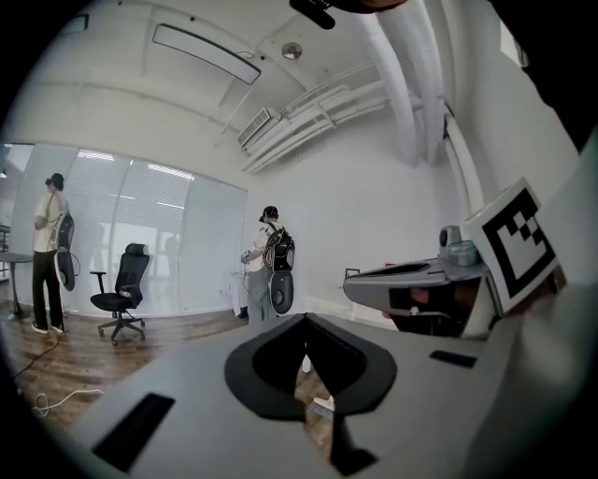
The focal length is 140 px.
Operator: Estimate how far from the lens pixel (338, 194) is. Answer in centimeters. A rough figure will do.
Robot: 164cm
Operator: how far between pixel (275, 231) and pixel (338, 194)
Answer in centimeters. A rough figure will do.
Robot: 88cm
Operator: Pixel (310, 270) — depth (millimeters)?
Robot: 1807mm
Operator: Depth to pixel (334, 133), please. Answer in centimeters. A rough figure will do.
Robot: 176cm
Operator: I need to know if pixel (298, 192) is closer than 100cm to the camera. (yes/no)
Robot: no
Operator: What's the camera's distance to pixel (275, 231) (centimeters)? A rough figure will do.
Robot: 150cm
